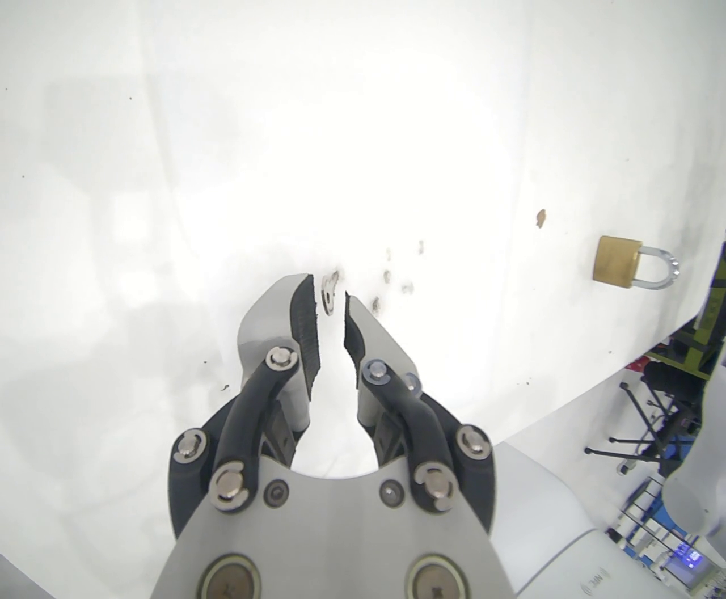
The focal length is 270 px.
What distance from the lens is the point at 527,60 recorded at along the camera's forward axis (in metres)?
0.158

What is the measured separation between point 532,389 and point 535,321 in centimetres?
9.0

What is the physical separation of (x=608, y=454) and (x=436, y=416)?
3.381m

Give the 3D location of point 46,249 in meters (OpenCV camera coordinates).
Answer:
(-0.124, -0.022, 0.104)

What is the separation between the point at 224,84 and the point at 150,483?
219 mm

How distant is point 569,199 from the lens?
0.213 metres

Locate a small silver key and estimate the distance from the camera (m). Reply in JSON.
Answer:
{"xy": [329, 291], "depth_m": 0.155}

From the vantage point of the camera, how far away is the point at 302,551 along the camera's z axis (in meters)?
0.049

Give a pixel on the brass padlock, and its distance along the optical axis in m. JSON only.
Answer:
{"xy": [618, 262], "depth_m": 0.237}

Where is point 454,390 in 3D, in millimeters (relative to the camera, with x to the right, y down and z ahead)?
(96, 76, 233)

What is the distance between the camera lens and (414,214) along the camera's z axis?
162 mm

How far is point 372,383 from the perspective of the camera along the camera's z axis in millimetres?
84

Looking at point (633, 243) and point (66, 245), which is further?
point (633, 243)

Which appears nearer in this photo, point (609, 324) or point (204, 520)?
point (204, 520)

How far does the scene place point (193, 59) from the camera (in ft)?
0.332

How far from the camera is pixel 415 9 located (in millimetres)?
125

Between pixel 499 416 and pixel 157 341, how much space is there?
1.022 ft

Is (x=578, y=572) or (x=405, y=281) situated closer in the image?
(x=405, y=281)

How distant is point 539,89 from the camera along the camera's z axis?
168 mm
